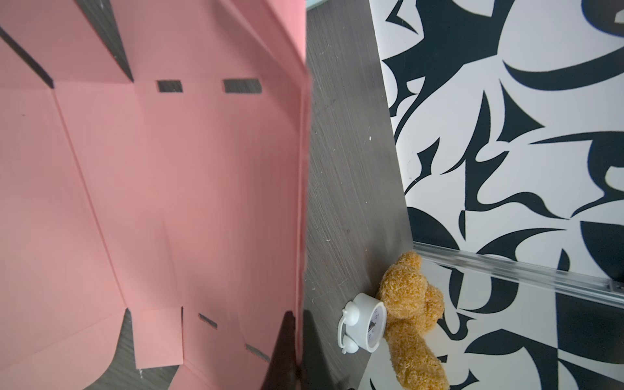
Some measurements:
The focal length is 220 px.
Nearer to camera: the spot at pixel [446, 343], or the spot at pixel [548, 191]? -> The spot at pixel [548, 191]
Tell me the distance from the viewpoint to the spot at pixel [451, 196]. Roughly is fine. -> 565 mm
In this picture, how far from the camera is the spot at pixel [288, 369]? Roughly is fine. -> 63 mm
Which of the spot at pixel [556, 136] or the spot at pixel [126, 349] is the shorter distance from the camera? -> The spot at pixel [126, 349]
